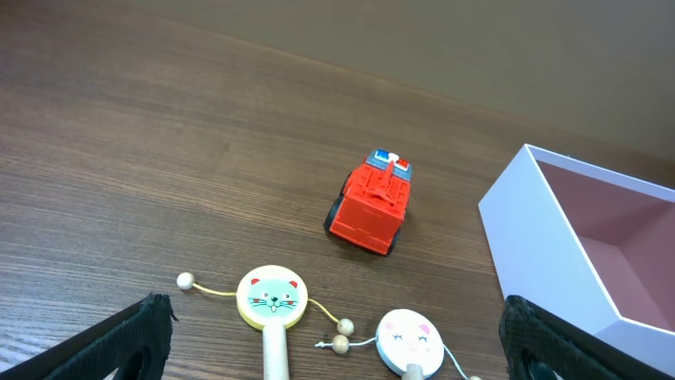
Is the red toy truck at (364, 220) left or right of the gripper, and by how much?
A: right: 2 centimeters B: left: 2 centimeters
A
What is the forward (approach-axis) distance from the jaw tips to the red toy truck at (364, 220)?
A: 29 centimeters B: 53 centimeters C: 16 centimeters D: 98 centimeters
C
